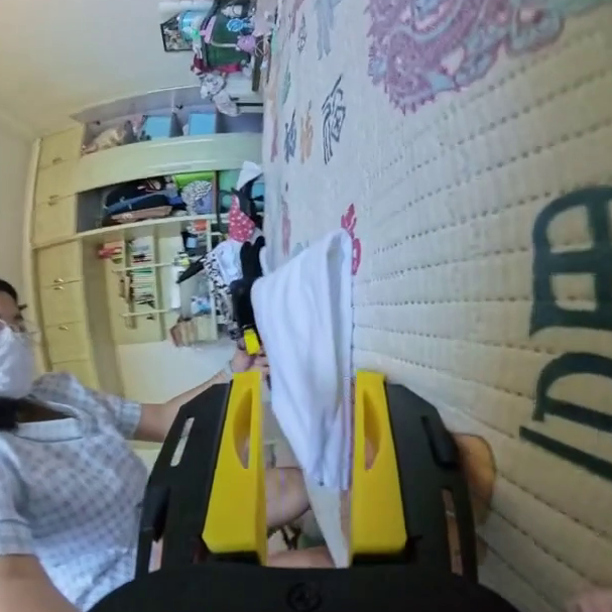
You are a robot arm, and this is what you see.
Input: From this vantage point, how far off is pixel x=94, y=314?
Output: 225 cm
Input: Could you estimate how far pixel x=385, y=601 is from the camera?
Output: 3 cm
Input: Please verify whether the lens is less than 99 cm from pixel x=99, y=339. True or false?
Output: false
Input: Would you say pixel x=89, y=319 is behind pixel x=247, y=220, depth-wise, from the camera's view? True or false?
Output: true
Input: Tell me which of pixel x=185, y=311 and pixel x=446, y=251 is more distant from the lens.
Output: pixel x=185, y=311
Input: Pixel x=385, y=601 to pixel x=94, y=314, how far?
Output: 297 cm
